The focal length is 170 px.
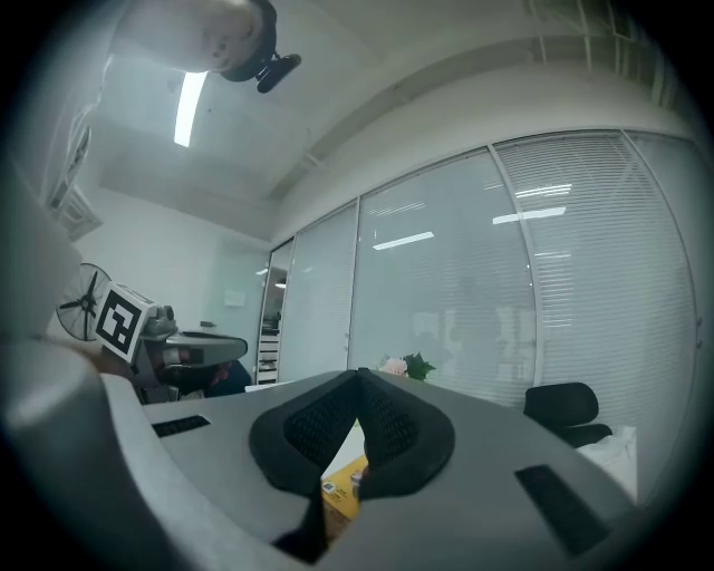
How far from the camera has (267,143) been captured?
1650 mm

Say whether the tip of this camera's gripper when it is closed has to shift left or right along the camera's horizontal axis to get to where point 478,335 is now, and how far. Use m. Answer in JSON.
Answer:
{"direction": "right", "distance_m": 0.549}

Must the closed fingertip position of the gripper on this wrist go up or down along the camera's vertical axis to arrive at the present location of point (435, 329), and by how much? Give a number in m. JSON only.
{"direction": "down", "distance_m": 0.174}

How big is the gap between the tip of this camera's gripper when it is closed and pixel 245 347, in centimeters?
17.0

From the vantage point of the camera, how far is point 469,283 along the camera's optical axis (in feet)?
2.398

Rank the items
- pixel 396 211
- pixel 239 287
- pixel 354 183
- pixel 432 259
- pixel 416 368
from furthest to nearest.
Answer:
1. pixel 239 287
2. pixel 354 183
3. pixel 396 211
4. pixel 432 259
5. pixel 416 368

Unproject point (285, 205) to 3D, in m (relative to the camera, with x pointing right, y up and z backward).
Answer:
(-1.255, 1.350, -2.601)

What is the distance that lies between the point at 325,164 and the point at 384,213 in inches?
60.97

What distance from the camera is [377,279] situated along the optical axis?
43.15 inches

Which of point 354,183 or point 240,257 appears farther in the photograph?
point 240,257

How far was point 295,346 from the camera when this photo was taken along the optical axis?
5.039ft

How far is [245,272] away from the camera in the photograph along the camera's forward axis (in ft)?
7.455

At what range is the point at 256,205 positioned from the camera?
8.191ft

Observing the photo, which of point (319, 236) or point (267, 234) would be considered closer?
point (319, 236)

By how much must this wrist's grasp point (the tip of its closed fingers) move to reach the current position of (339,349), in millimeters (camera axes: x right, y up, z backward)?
(-128, -419, -1063)

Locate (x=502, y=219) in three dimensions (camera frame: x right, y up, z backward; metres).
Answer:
(0.719, 0.327, -0.659)

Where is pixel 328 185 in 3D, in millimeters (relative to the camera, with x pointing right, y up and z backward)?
(-349, 1157, -1793)

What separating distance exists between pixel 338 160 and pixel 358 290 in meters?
1.724

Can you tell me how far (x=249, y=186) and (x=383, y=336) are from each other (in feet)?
10.261

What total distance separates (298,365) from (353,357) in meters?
0.693

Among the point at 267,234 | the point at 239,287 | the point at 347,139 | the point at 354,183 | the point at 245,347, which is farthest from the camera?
the point at 267,234

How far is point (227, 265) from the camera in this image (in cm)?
206.9

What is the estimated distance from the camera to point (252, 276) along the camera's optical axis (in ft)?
7.697

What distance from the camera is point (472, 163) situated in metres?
0.794

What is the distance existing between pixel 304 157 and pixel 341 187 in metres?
0.961

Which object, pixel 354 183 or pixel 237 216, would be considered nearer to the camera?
pixel 354 183

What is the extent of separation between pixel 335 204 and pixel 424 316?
1.357m
